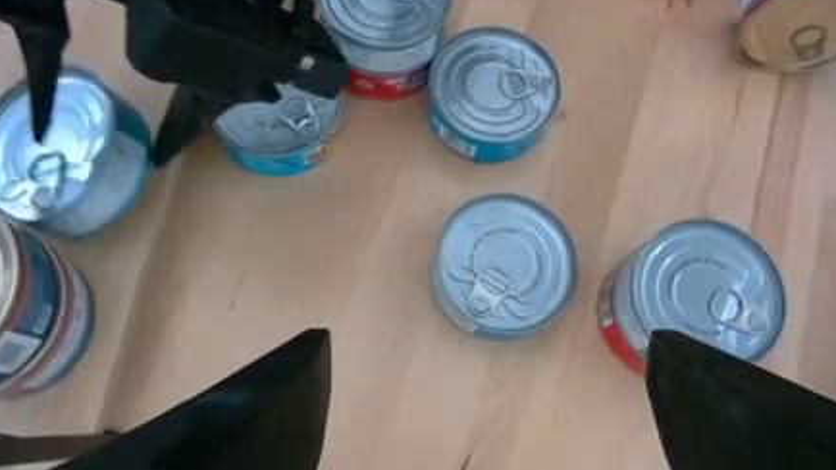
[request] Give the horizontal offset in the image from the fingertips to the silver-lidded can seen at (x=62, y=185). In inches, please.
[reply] 7.3 inches left
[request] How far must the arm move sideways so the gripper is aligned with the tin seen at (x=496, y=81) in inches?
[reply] 1.6 inches right
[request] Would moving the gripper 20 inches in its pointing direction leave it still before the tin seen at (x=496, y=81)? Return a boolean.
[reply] false
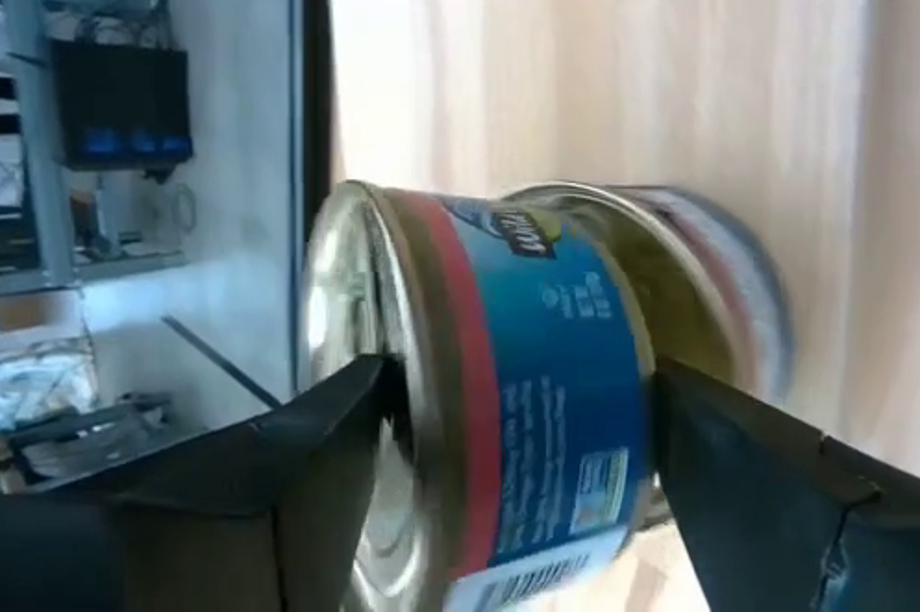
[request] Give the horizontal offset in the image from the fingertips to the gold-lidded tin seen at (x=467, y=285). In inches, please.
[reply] 0.4 inches left
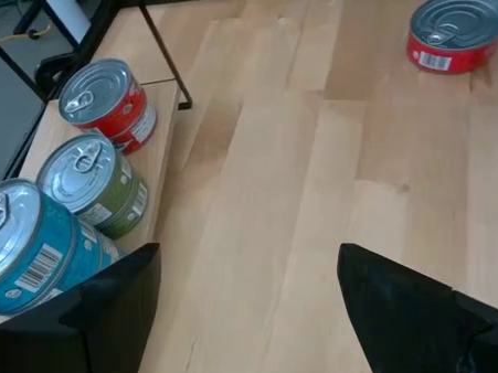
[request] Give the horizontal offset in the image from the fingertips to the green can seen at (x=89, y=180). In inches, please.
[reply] 4.6 inches left
